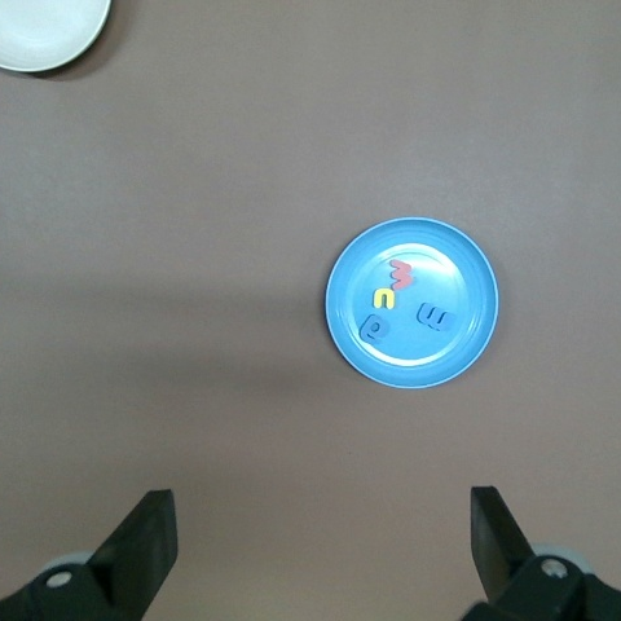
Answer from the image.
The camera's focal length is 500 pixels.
**What depth would a depth sensor at the camera report for the blue plate? (in cm) A rough figure will do.**
About 59 centimeters.

**How broad is the blue plate? (in cm) A rough figure will do.**
I'd put it at 20 centimeters.

